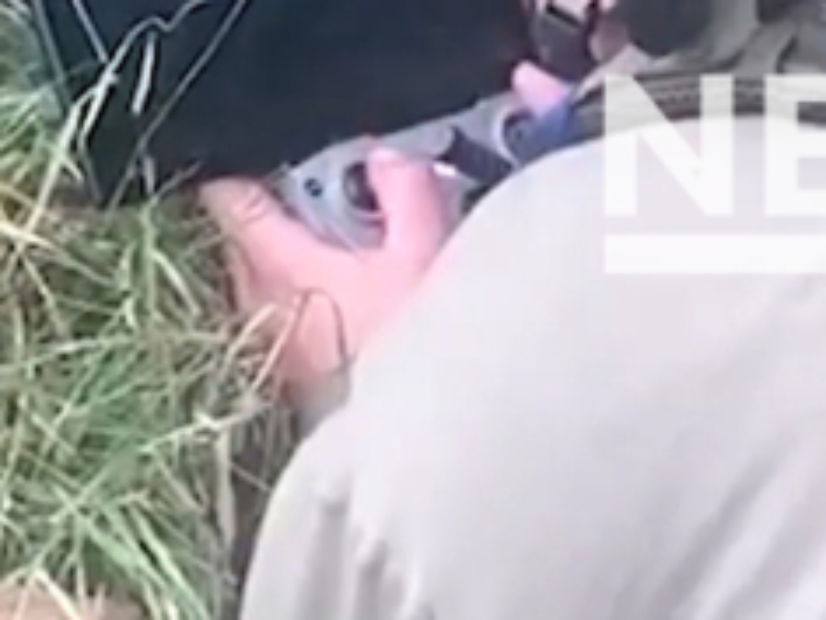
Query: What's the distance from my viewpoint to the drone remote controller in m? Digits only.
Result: 1.77
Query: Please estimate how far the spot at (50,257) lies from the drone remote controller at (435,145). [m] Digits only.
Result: 0.15
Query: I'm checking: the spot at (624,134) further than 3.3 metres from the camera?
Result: no
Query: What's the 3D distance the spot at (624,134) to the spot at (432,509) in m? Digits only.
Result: 0.13
